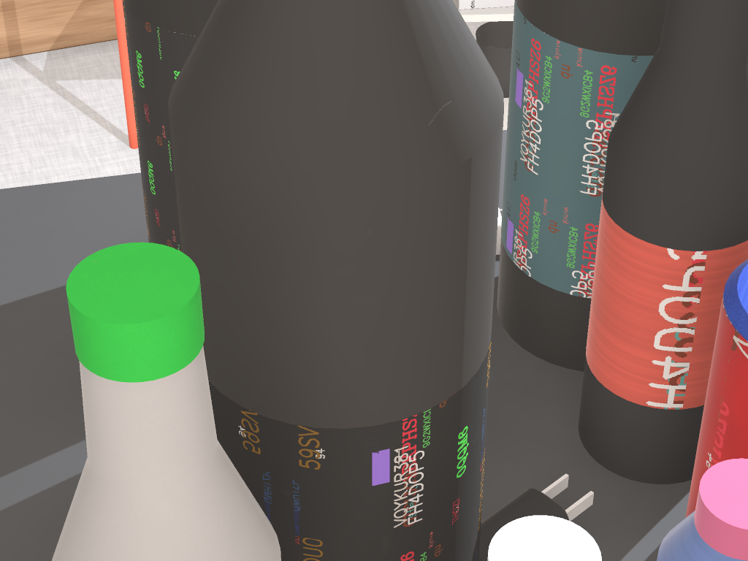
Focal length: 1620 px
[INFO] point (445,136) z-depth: 397mm.
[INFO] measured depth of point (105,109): 2558mm.
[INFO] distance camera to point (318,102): 386mm.
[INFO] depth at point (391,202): 395mm.
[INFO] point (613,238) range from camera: 584mm.
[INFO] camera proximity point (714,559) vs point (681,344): Point (714,559).
